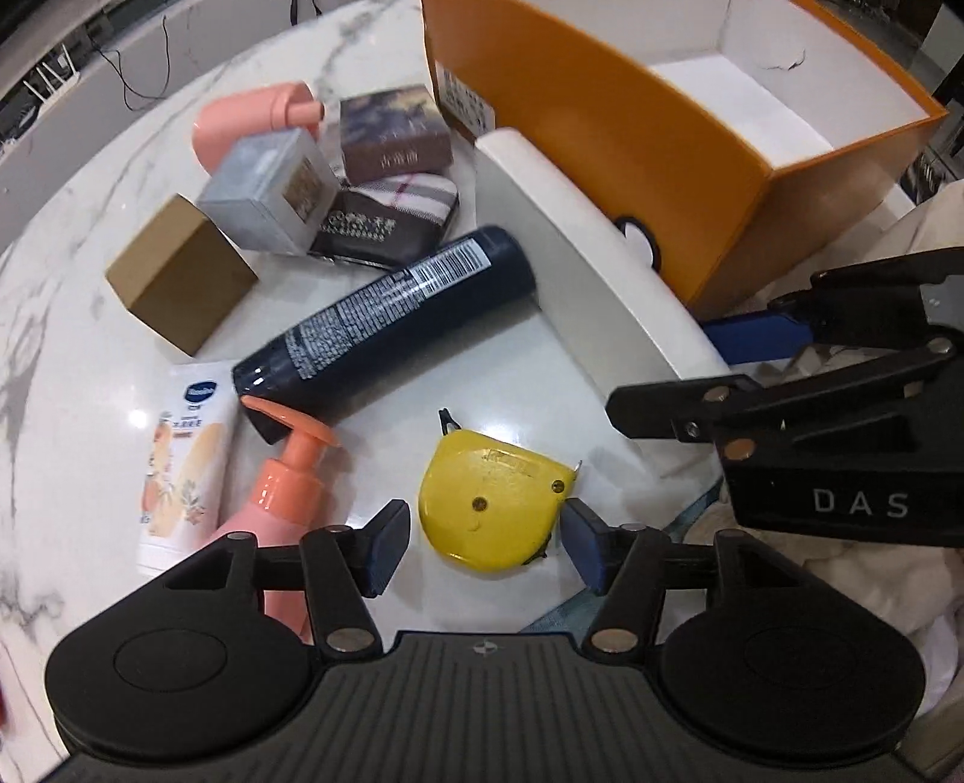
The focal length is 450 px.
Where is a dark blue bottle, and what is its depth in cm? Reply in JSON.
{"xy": [386, 326], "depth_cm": 17.4}
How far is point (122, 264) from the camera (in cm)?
16.2
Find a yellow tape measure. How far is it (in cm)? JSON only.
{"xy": [491, 512], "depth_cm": 15.9}
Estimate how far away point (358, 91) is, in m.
0.275
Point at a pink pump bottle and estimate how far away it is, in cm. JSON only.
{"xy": [290, 488], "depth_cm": 15.5}
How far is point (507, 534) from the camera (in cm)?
15.6
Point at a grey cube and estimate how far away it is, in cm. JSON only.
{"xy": [272, 193], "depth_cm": 16.3}
